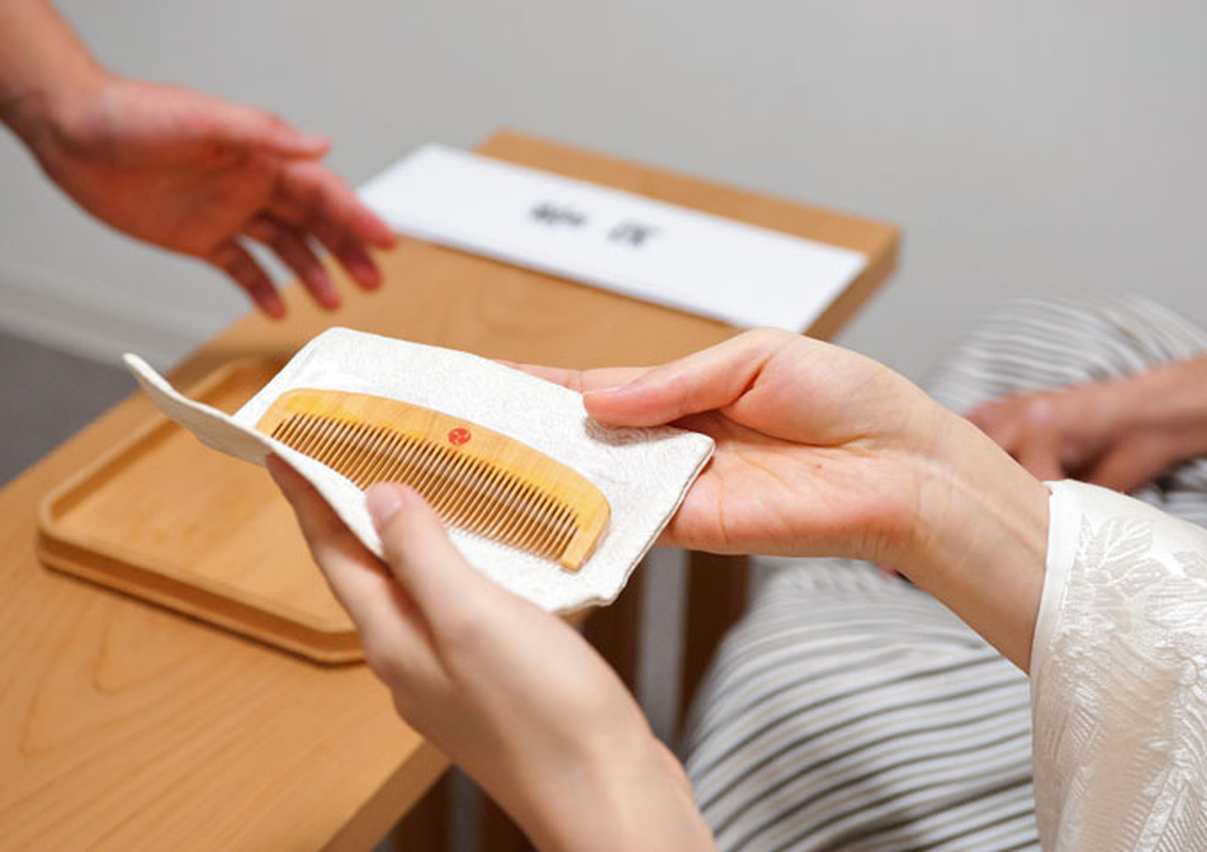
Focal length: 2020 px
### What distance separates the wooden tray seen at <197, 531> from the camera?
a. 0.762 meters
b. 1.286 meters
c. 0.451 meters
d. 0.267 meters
a.

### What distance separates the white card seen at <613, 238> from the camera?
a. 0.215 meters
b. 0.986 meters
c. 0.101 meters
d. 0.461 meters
b.

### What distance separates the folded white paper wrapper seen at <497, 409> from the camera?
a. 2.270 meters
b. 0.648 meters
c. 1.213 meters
b.

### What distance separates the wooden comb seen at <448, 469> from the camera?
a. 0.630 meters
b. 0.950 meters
a.

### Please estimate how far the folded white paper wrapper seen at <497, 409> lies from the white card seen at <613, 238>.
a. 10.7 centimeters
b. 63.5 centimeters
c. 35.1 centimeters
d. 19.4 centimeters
c.

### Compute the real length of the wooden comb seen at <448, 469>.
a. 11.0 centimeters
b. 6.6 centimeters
a.

